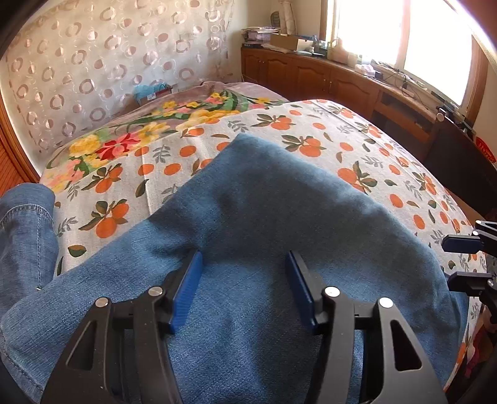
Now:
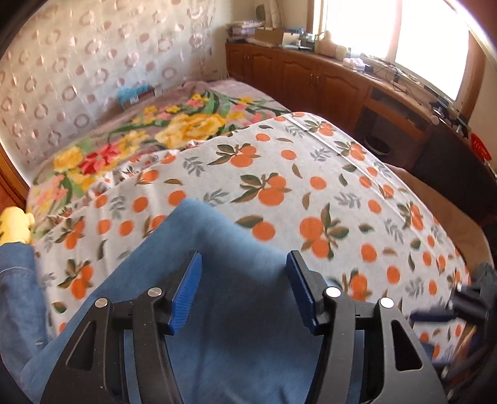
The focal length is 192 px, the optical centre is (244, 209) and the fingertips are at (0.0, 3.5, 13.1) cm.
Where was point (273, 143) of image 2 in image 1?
[305, 117]
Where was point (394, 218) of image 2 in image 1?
[411, 181]
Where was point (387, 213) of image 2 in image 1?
[405, 176]
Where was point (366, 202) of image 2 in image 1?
[387, 165]
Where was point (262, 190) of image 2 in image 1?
[302, 146]
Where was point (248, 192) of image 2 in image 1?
[290, 146]
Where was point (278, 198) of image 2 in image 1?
[316, 152]
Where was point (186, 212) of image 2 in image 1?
[245, 140]
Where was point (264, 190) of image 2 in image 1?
[303, 146]
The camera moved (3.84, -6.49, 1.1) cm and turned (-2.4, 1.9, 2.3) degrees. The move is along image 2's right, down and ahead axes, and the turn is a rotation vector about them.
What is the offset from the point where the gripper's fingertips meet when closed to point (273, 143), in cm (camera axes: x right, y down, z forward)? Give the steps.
Same point in image 1: (305, 117)
Lens distortion: too large to triangulate
Depth by eye ≈ 23.8 cm
Right of the camera ≈ 3.8 cm
Down from the camera ≈ -8.7 cm
From the fingertips = (right, down, depth) − fingertips = (3.8, -8.7, 23.8) − (0.0, 3.5, 13.1) = (3.8, -12.2, 10.7) cm
Would closing now pinch that exact spot? no
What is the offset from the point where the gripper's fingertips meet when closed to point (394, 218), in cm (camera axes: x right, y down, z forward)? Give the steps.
Same point in image 1: (411, 181)
Lens distortion: too large to triangulate
Depth by eye ≈ 17.4 cm
Right of the camera ≈ 17.6 cm
Down from the camera ≈ 1.1 cm
From the fingertips = (right, down, depth) − fingertips = (17.6, 1.1, 17.4) − (0.0, 3.5, 13.1) = (17.6, -2.4, 4.3) cm
Would closing now pinch that exact spot? no
